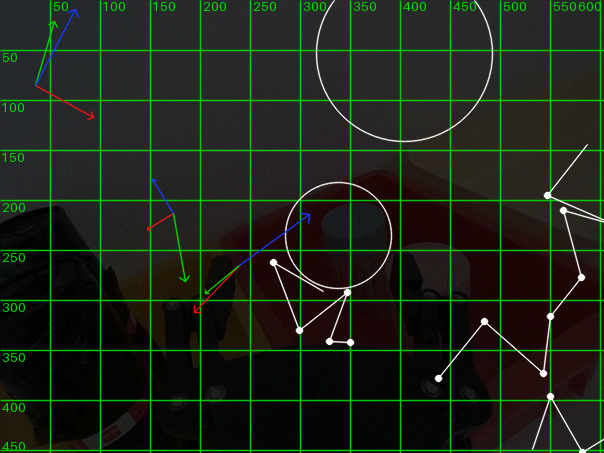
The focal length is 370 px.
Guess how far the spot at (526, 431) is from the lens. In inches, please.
8.4
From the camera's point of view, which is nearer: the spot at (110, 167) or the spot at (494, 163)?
spot at (110, 167)
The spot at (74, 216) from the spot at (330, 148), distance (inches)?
9.2
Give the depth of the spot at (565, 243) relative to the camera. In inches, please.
9.3
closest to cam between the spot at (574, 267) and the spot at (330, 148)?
spot at (574, 267)
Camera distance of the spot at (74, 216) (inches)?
11.0
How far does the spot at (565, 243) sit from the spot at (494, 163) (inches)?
9.8
